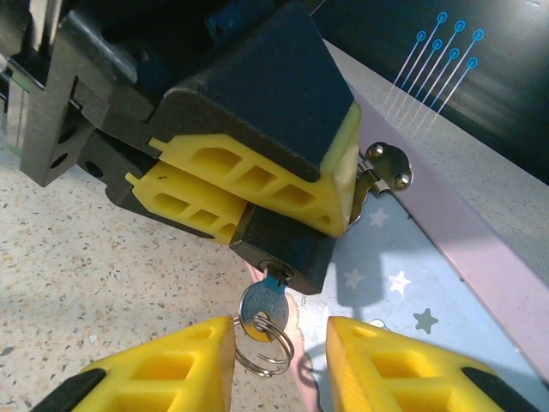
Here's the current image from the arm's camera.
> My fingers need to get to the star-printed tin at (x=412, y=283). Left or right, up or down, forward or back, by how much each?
Right by 4.2 cm, up by 0.4 cm and forward by 1.7 cm
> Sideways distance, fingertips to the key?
Left by 0.5 cm
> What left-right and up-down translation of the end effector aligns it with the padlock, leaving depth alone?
Right by 0.2 cm and up by 1.9 cm
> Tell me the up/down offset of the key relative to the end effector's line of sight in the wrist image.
Up by 0.4 cm
